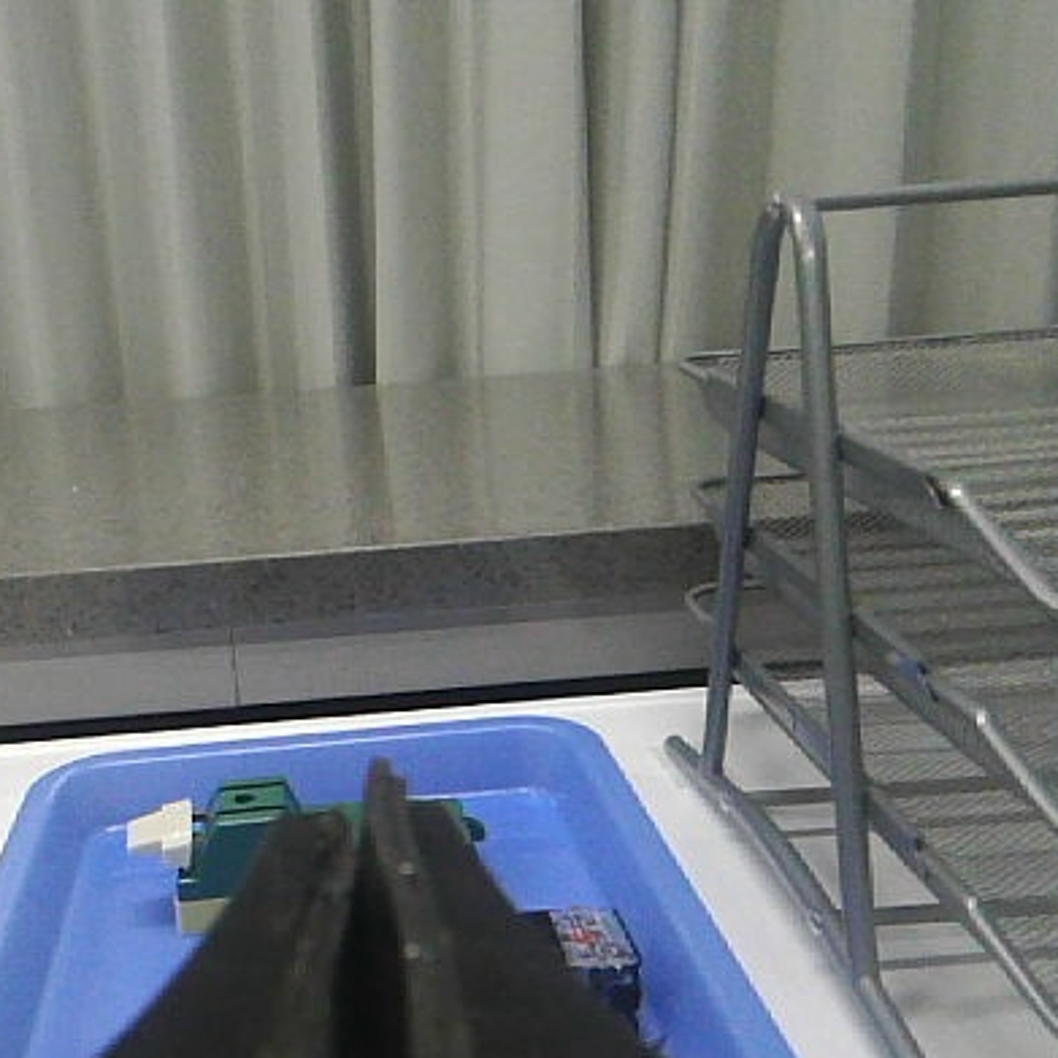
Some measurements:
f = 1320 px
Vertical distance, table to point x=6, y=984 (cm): 2
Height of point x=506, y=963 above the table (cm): 24
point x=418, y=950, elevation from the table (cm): 24
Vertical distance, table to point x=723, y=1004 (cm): 3
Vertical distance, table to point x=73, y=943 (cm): 0
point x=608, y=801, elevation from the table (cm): 3
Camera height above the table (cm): 29
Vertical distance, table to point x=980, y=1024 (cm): 0
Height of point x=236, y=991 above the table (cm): 24
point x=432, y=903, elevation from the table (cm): 24
